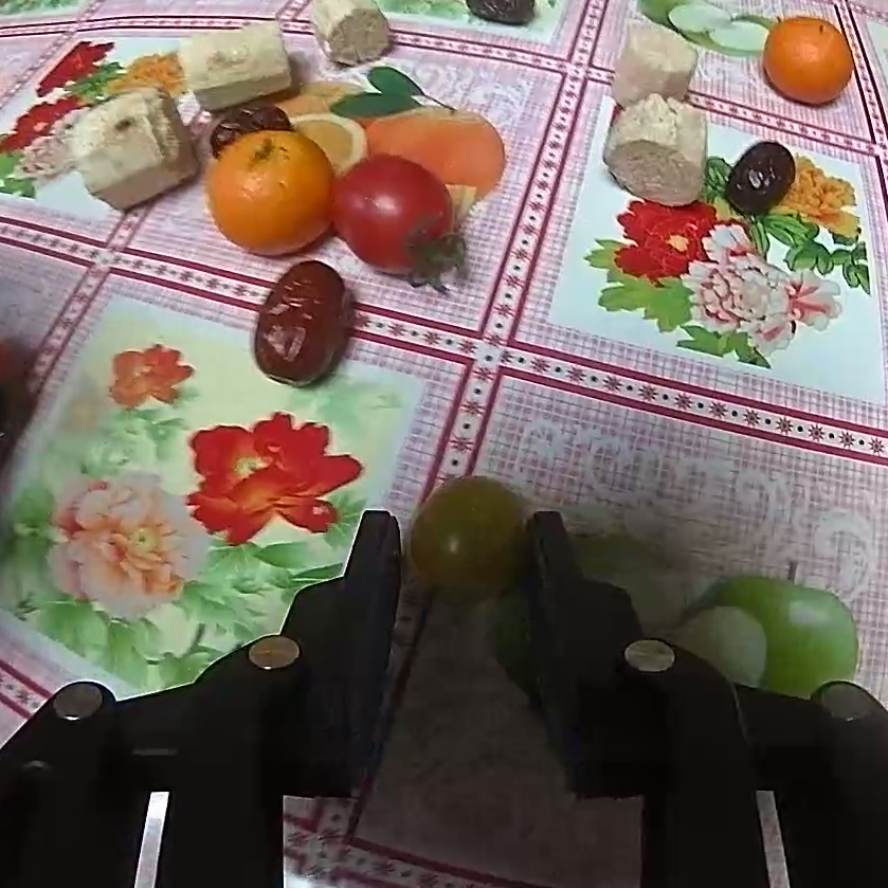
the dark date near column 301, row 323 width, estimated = 2.3cm
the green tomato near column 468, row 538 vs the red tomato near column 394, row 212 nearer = the green tomato
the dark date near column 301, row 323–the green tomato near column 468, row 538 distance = 6.3cm
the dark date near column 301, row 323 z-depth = 14.8cm
